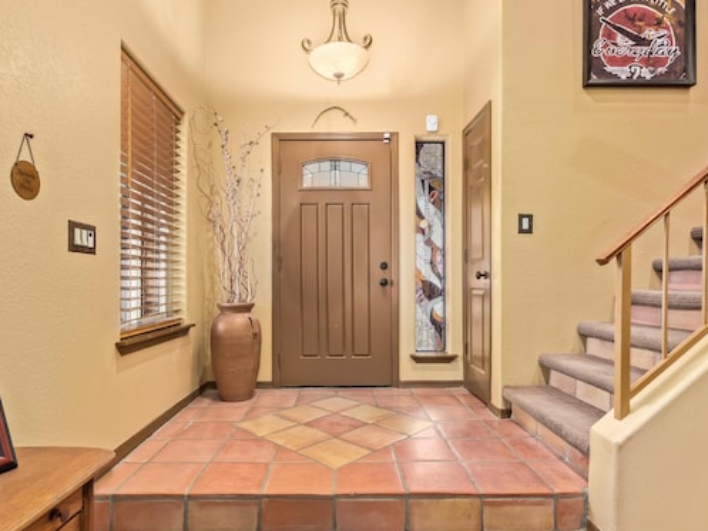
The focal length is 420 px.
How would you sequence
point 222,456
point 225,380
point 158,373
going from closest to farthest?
1. point 222,456
2. point 158,373
3. point 225,380

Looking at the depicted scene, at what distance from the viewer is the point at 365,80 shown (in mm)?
3486

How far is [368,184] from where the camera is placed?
3465 mm

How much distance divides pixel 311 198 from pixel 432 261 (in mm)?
1169

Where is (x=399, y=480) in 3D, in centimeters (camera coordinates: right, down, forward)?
(19, 93, 179)

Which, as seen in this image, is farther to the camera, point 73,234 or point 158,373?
point 158,373

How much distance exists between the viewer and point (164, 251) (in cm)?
275

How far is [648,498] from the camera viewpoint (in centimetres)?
157

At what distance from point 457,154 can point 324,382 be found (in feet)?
7.06

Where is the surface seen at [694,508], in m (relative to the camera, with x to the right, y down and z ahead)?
(1.27, 0.91, 1.58)

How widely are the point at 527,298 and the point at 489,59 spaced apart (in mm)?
1626

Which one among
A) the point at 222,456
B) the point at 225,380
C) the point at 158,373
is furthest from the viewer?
the point at 225,380

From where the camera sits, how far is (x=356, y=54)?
124 inches

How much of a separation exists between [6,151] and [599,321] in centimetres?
311

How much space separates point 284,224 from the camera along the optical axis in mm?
3424

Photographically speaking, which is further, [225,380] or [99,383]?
[225,380]

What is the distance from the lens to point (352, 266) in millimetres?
3438

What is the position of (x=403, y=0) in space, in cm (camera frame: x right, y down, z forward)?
(40, -214, 350)

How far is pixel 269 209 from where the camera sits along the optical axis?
3.42m

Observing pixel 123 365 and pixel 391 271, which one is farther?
pixel 391 271

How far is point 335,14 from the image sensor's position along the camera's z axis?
3.27m

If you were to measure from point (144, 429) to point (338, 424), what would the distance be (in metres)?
1.09

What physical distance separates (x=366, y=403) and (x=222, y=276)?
1.44 m
